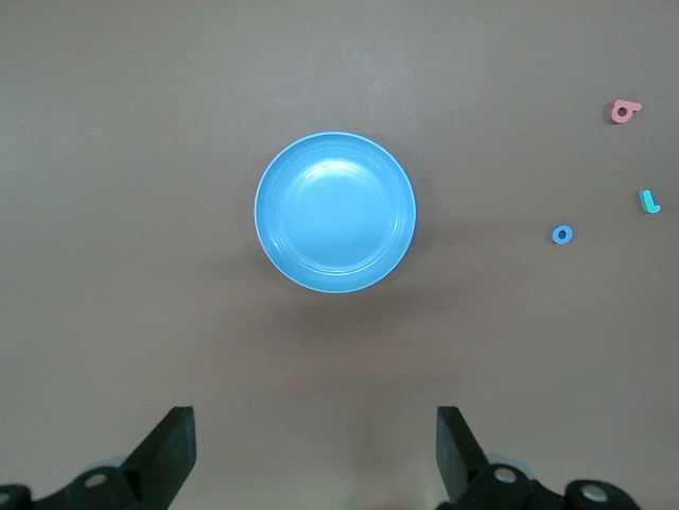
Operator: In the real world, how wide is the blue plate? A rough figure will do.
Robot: 20 centimeters.
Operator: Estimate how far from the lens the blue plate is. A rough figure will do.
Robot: 51 centimeters.
